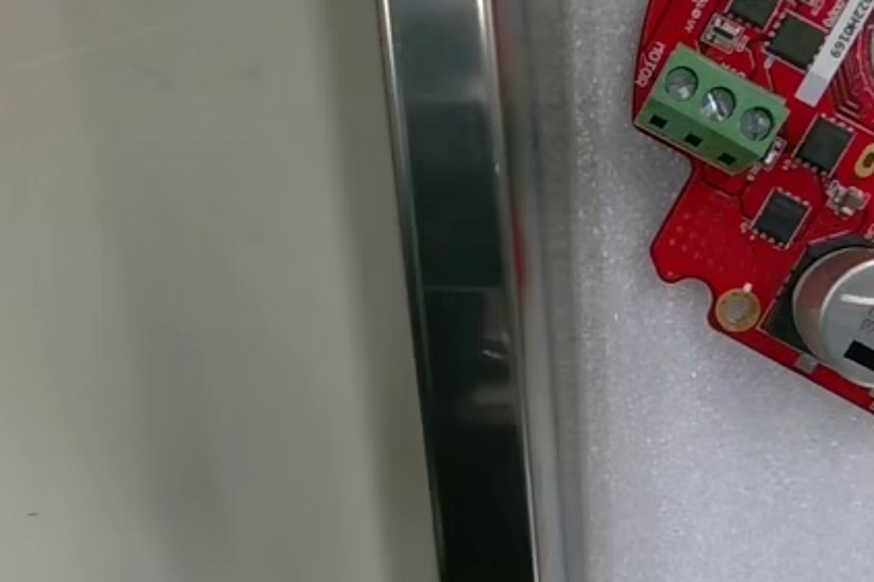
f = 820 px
The overall length of the small green connector near (692, 102) works out to 16 mm.
The depth at the small green connector near (692, 102) is 98 mm.
The distance from the camera to the circuit board near (806, 208) comes out to 107 mm.
The physical width of the small green connector near (692, 102) comes out to 11 mm.
